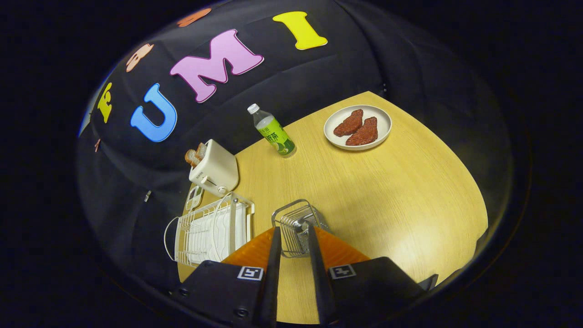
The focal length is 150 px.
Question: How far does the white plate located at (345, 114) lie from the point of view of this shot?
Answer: It's 44.7 centimetres away.

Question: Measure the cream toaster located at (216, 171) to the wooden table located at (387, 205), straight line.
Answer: My estimate is 49.4 centimetres.

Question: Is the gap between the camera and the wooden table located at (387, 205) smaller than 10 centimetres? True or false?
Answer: False.

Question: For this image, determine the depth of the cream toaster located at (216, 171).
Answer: Around 45.2 centimetres.

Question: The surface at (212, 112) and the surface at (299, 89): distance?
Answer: About 41.5 centimetres, straight-line.

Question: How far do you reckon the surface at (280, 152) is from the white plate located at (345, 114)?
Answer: Approximately 25.9 centimetres.

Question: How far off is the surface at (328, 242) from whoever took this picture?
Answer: Estimated at 10.8 centimetres.

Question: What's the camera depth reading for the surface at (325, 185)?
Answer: It's about 34.7 centimetres away.

